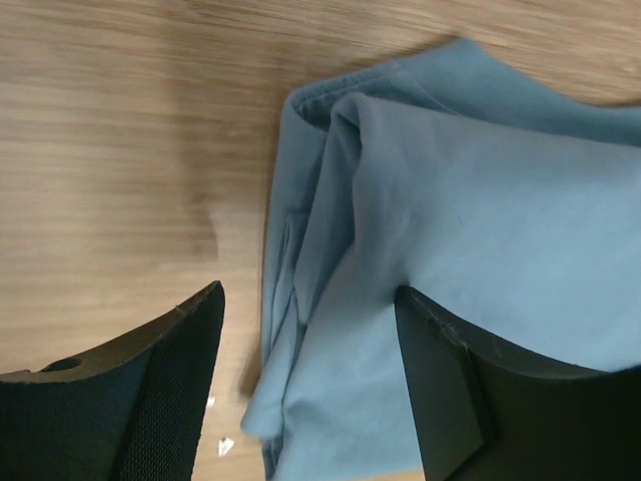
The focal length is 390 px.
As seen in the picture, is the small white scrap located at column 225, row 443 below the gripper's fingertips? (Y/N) Y
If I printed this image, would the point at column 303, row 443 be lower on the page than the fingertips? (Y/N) Y
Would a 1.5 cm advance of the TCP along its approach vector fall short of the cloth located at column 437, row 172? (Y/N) Y
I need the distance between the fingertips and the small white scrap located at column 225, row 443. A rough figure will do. 14 cm
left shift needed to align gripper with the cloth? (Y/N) N
